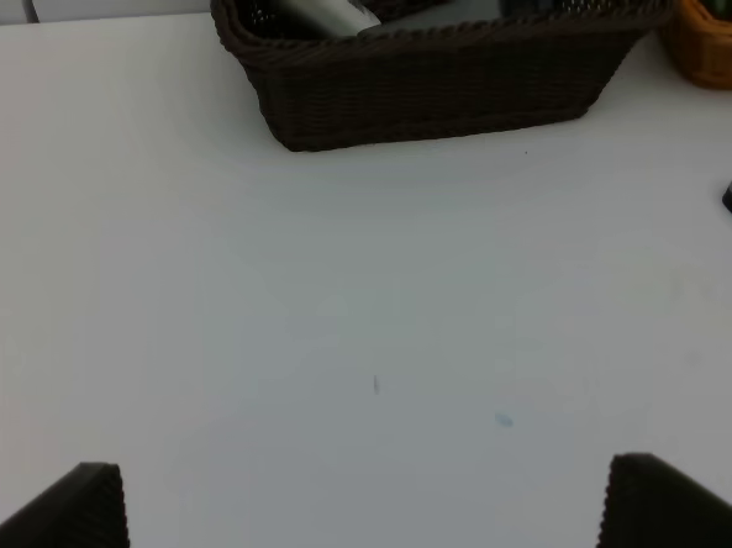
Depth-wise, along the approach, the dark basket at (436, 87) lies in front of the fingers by forty-two centimetres.
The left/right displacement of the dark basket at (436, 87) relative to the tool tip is six centimetres to the right.
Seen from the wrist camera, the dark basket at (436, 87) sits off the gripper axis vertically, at one centimetre up.
